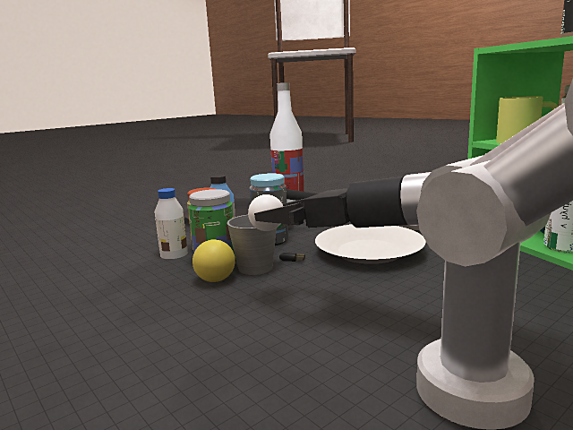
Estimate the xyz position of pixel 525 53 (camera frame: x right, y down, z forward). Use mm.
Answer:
(446, -302, 848)

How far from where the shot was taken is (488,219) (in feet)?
1.118

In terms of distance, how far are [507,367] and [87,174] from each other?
5.653 feet

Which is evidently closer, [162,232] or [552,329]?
[552,329]

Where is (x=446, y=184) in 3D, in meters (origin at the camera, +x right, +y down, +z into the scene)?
(0.127, -0.025, 0.362)

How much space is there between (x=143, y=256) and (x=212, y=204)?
0.669 feet

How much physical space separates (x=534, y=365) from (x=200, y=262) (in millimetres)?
452

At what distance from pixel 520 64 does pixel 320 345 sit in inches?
26.37

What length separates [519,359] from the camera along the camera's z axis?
427 mm

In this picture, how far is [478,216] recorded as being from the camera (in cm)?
34.6

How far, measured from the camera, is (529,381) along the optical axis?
0.398 metres

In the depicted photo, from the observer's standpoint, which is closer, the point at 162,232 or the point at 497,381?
the point at 497,381

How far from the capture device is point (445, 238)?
373 millimetres

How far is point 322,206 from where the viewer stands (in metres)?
0.547

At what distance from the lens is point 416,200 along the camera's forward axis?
1.624 feet

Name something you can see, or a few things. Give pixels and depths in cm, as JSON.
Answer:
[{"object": "ball", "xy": [213, 261], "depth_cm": 68.6}, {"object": "bottle", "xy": [170, 226], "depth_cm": 81.5}, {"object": "mug", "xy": [518, 115], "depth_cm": 77.8}, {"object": "plate", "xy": [370, 243], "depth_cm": 84.8}]

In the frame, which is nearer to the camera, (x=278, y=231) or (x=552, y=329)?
(x=552, y=329)

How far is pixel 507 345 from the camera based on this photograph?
395 mm
